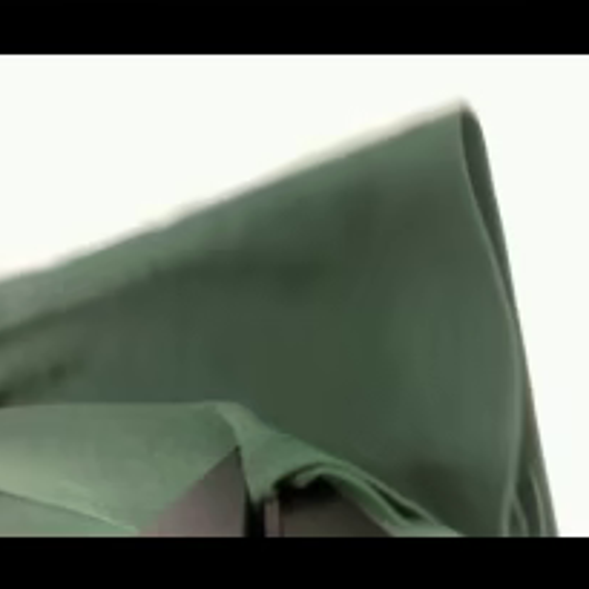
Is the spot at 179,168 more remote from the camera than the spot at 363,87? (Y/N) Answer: Y
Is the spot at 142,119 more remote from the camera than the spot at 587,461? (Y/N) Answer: Y
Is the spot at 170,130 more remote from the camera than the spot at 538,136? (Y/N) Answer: Y
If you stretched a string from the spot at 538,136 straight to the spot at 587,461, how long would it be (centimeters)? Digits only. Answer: 10.2
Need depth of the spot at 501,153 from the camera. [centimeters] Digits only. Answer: 20.4
